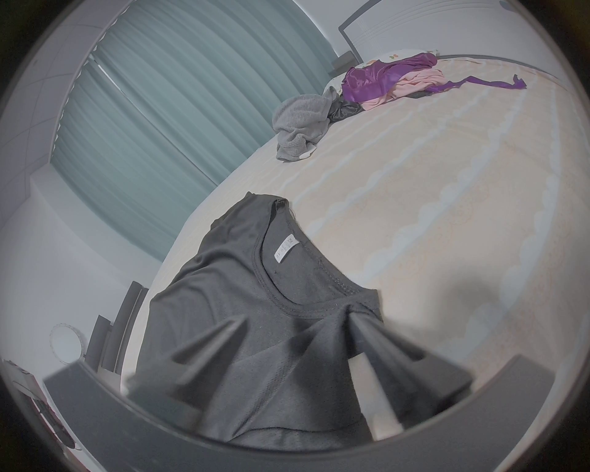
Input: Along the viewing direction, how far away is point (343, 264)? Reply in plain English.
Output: Point (343, 264) sits 125 millimetres from the camera.
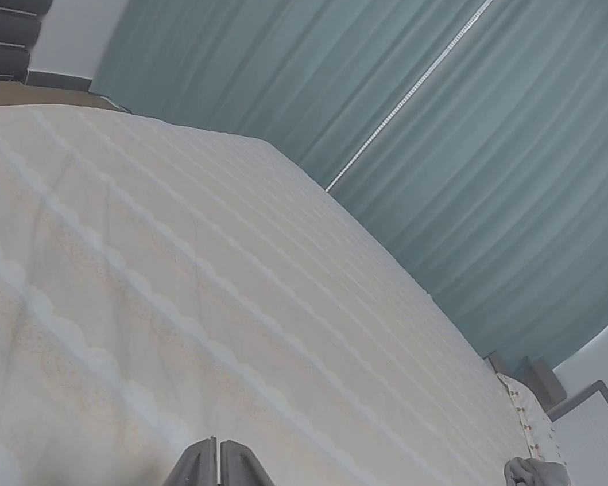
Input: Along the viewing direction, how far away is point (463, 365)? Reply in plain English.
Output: Point (463, 365) sits 820 millimetres from the camera.
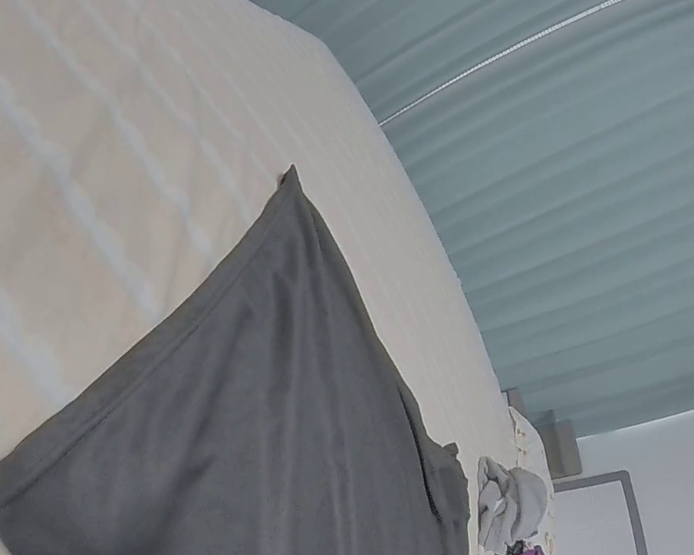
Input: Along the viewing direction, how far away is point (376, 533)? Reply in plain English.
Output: Point (376, 533) sits 315 millimetres from the camera.
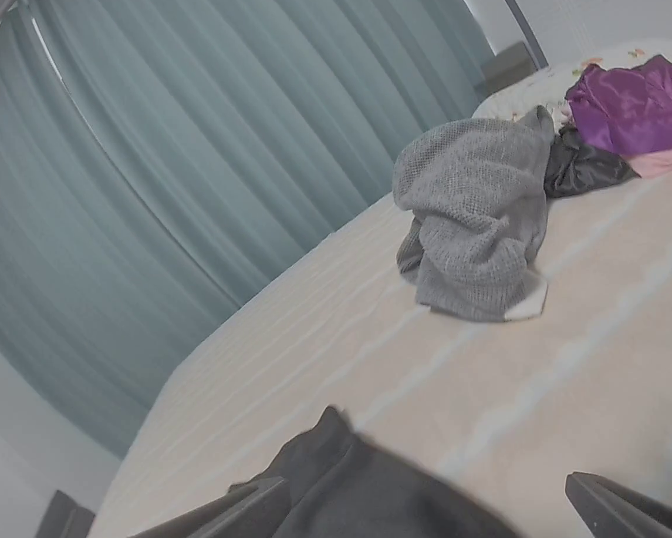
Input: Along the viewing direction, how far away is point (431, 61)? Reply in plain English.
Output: Point (431, 61) sits 1272 millimetres from the camera.
